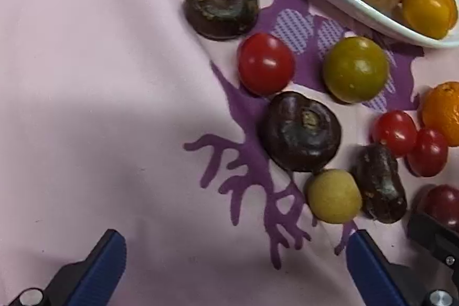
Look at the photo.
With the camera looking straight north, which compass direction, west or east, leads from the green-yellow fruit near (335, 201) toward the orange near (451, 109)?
East.
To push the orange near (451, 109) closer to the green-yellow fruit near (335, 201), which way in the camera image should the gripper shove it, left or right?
Left.
